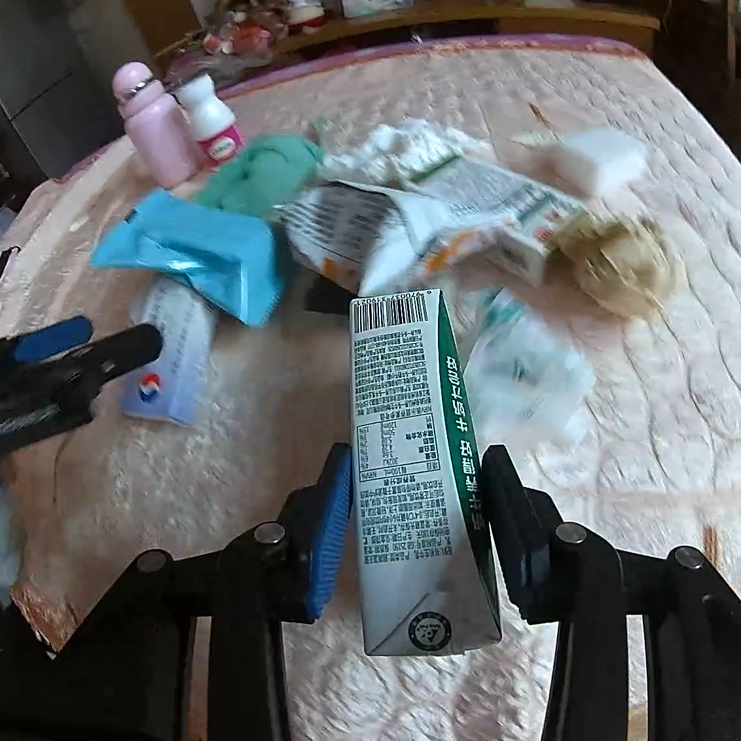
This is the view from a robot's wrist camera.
Q1. How wide does the hand have to open to take the upright milk carton @ [414, 467]?
A1. 0.031 meters, roughly.

Q2. As seen in the photo, which lies farther from the camera: the blue wrapper @ [198, 264] or the upright milk carton @ [414, 467]?
A2. The blue wrapper sits farther back.

Q3. distance from the blue wrapper @ [198, 264] to the upright milk carton @ [414, 467]?
A3. That's roughly 0.185 meters.

